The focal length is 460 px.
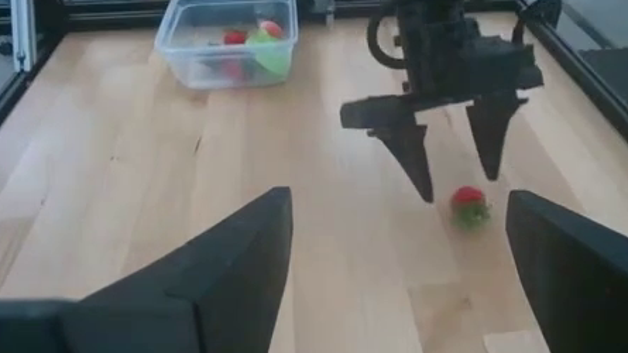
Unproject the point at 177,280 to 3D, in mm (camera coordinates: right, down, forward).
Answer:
(-19, 15, 69)

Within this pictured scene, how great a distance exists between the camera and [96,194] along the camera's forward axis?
0.481 metres

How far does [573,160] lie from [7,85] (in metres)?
0.697

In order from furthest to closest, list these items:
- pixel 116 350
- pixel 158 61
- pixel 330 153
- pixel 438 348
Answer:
1. pixel 158 61
2. pixel 330 153
3. pixel 438 348
4. pixel 116 350

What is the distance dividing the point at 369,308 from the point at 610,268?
1.050 ft

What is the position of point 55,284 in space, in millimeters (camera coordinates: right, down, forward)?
(-214, 89, 409)

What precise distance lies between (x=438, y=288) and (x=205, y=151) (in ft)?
0.942

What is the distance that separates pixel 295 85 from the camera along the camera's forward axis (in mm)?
602

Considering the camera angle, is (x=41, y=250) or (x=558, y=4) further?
(x=558, y=4)

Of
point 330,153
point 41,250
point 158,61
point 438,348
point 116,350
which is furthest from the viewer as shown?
point 158,61

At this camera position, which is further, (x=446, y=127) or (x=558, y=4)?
(x=558, y=4)

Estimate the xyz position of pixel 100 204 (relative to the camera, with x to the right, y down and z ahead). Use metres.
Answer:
(-0.207, 0.026, 0.471)

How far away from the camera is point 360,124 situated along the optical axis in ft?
1.183

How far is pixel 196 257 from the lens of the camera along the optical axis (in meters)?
0.076

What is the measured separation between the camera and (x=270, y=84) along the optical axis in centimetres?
60.0

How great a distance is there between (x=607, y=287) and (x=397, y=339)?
30.6 centimetres

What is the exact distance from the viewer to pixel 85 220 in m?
0.456

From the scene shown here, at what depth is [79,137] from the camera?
0.544 meters

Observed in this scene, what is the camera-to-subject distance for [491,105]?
0.396 m

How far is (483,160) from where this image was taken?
0.418 meters

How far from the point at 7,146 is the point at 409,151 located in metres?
0.450

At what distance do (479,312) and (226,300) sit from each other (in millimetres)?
336
